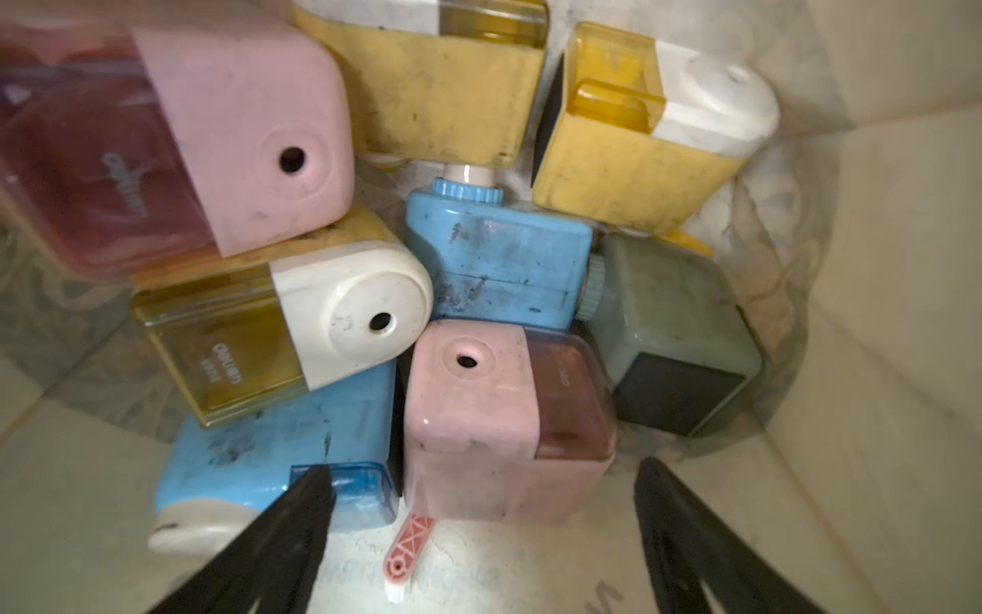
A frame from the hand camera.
Find: distance between gripper tips and the pink sharpener at [493, 415]. Report lengths in inches.
1.7
